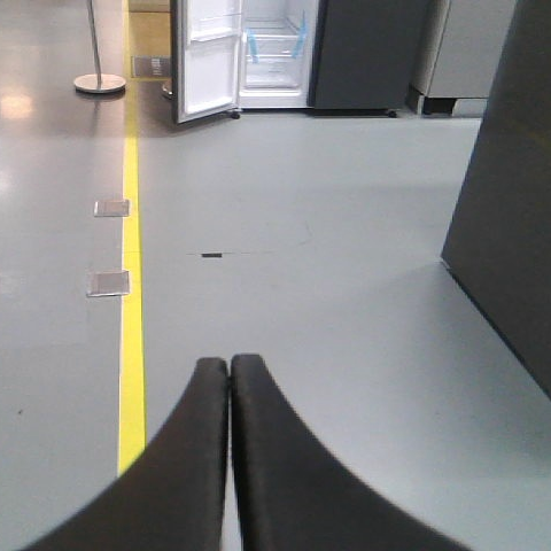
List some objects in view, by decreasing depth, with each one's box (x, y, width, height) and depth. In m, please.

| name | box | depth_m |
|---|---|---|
| metal stand | [73, 0, 53, 94] | 3.003 |
| gray cabinet | [411, 0, 106, 112] | 2.739 |
| white refrigerator | [171, 0, 147, 123] | 2.548 |
| black refrigerator | [171, 0, 257, 123] | 2.548 |

